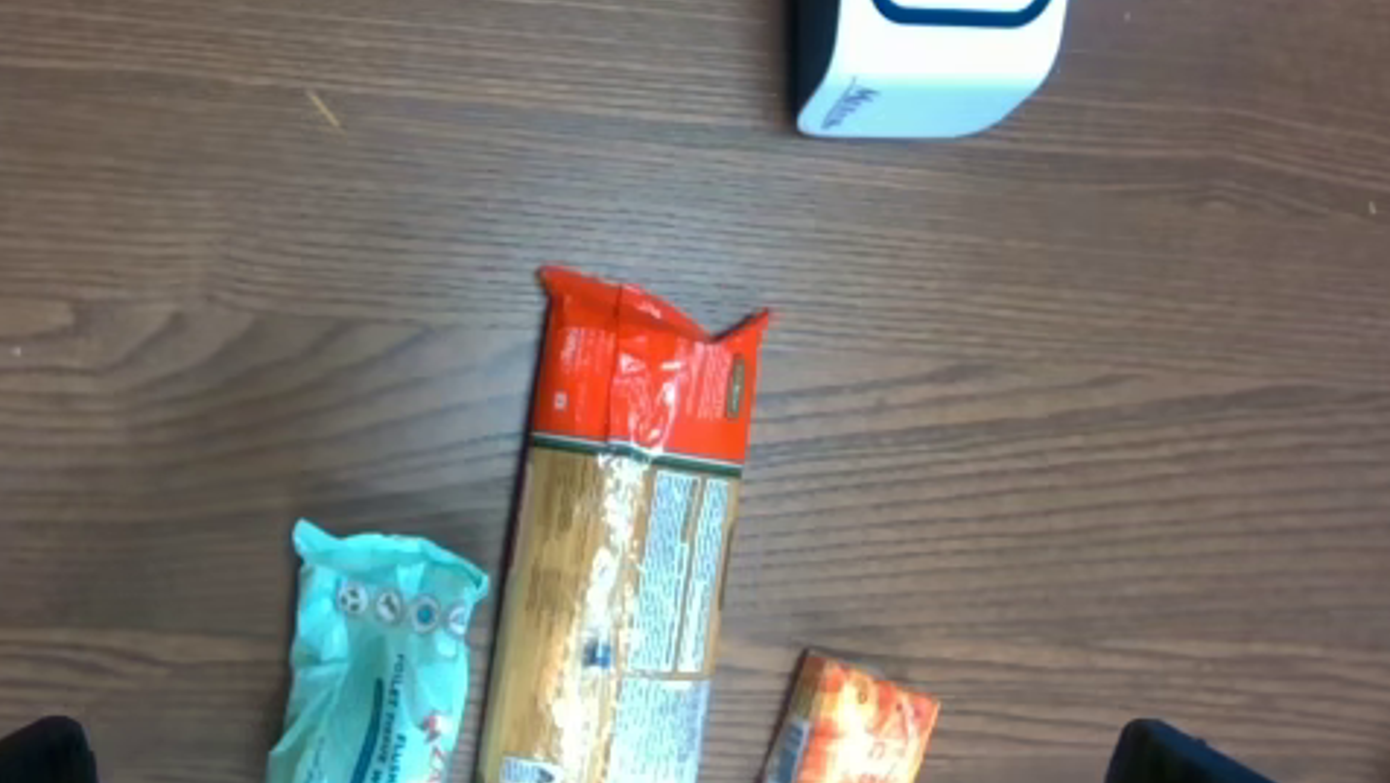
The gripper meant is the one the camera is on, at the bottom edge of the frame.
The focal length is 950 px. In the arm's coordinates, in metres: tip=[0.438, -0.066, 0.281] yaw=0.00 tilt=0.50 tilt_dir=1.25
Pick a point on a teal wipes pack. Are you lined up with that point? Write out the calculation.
Teal wipes pack: at (389, 594)
Where the gripper would land: (457, 536)
Offset right in the picture: about -0.025 m
Offset up in the picture: about -0.021 m
Picture right, in the arm's axes = (cos(yaw), sin(yaw)) = (cos(0.00), sin(0.00)) = (1.000, 0.000)
Picture up, in the arm's axes = (-sin(yaw), cos(yaw)) = (0.000, 1.000)
Move = offset right * picture right + offset up * picture up = -0.025 * (1.000, 0.000) + (-0.021) * (0.000, 1.000) = (-0.025, -0.021) m
New position = tip + move = (0.438, -0.066) + (-0.025, -0.021) = (0.413, -0.087) m
Distance to move = sqrt((-0.025)^2 + (-0.021)^2) = 0.033 m
Lined up (within 0.02 m)? 0.033 >= 0.02, so no
